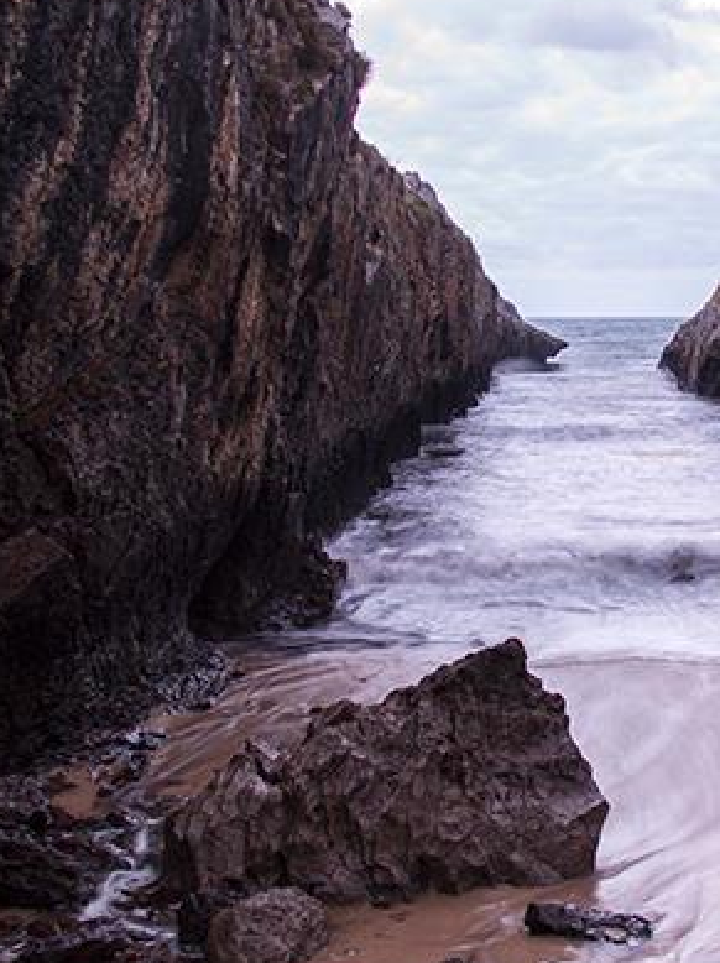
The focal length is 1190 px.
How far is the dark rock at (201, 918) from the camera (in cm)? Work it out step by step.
Endpoints: (229, 889), (184, 942)
True size ≈ 36.6 cm
Size in pixels = √((229 - 184)² + (942 - 889)²) = 70 px
Distance = focal length · true size / size in pixels = 1190 · 36.6 / 70 = 622.2 cm
